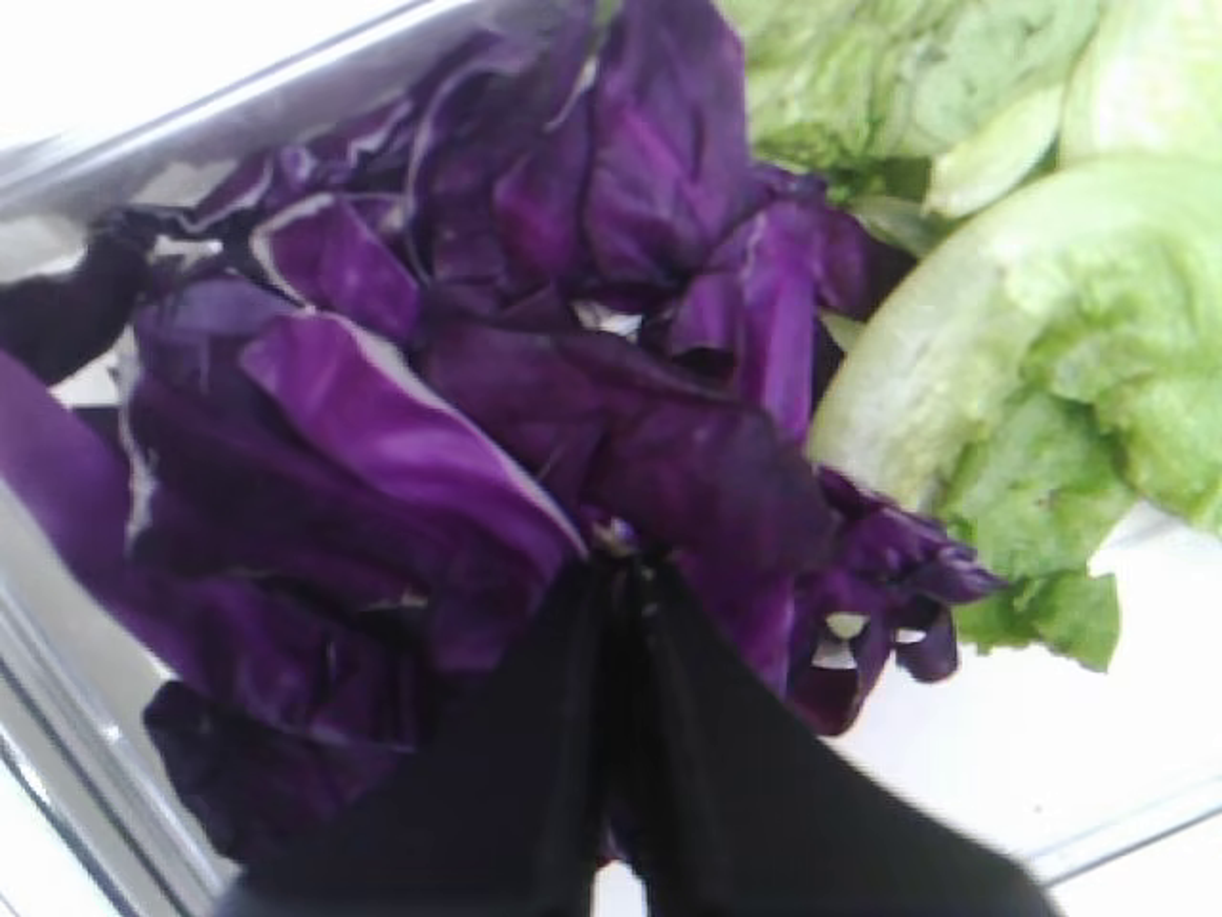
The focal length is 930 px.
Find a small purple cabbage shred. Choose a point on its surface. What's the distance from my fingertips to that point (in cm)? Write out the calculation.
Where the fingertips would meet: pixel (621, 630), depth ≈ 12.1 cm
Small purple cabbage shred: pixel (499, 329), depth ≈ 12.2 cm
Ahead = object depth - fingertip depth = 12.2 - 12.1 = 0.1 cm
Right of the fingertips ≈ -1.6 cm
Down from the fingertips ≈ -3.9 cm
Total distance = sqrt(ahead^2 + right^2 + down^2) = sqrt(0.1^2 + (-1.6)^2 + (-3.9)^2) = 4.2 cm
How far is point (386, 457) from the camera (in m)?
0.124
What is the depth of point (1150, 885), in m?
0.197
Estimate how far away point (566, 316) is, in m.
0.126
